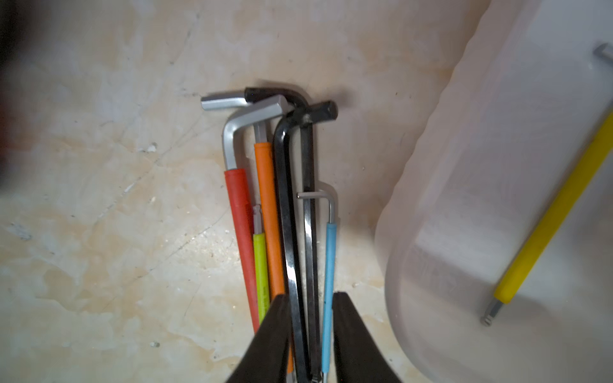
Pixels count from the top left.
fingertip-to-hex key at <322, 112> displacement	1 centimetre to the right / 7 centimetres up / 7 centimetres forward.
